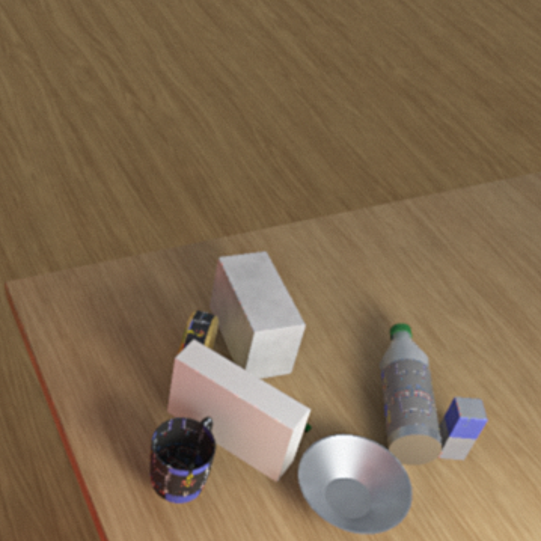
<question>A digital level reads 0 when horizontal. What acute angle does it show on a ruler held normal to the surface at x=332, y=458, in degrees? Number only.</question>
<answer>48</answer>
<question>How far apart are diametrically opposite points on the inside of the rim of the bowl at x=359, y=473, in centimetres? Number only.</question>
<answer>13.2</answer>
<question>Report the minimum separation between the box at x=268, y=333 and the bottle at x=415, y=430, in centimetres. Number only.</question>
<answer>11.8</answer>
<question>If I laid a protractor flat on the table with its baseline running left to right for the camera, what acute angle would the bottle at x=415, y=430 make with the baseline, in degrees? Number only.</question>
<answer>89</answer>
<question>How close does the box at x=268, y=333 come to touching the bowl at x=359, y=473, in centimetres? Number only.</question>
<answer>13.2</answer>
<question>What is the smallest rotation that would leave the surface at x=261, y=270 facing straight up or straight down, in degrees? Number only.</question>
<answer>0</answer>
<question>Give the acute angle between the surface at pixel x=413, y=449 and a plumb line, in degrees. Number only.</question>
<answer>0</answer>
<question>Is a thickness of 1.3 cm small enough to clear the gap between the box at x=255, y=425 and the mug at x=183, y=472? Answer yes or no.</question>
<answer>No.</answer>
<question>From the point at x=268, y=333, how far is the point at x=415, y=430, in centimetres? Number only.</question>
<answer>21.5</answer>
